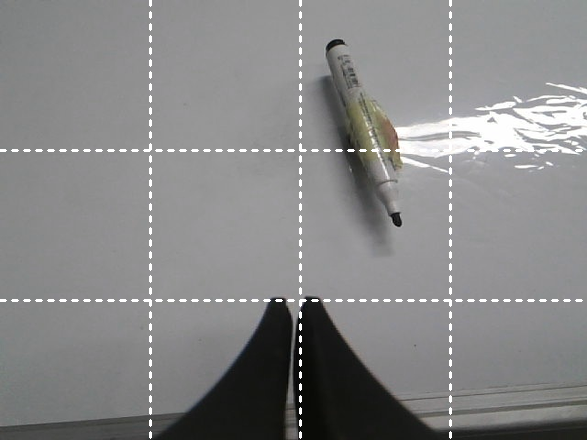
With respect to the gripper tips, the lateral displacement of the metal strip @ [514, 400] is 4.5 in to the right.
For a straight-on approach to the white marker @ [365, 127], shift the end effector 1.8 in to the right and 0.7 in up.
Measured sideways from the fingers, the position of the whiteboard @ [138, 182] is 3.9 in to the left.
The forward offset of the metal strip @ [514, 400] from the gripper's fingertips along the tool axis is 3.3 in.
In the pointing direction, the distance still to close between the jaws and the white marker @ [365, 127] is 6.7 in.
